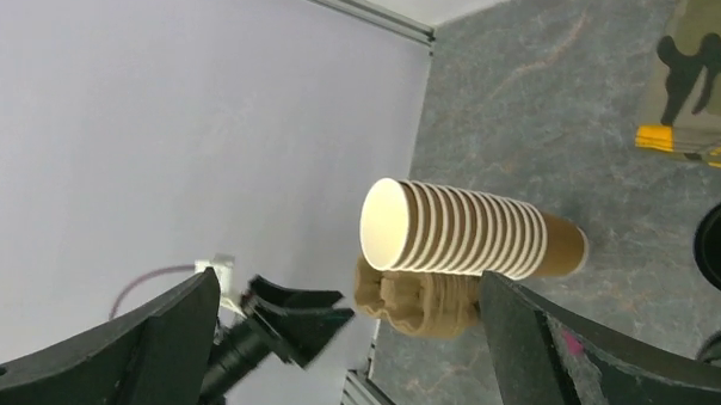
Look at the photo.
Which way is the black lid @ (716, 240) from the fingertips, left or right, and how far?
About 0.329 meters to the right.
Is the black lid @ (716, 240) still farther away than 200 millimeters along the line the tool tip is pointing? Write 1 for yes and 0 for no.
0
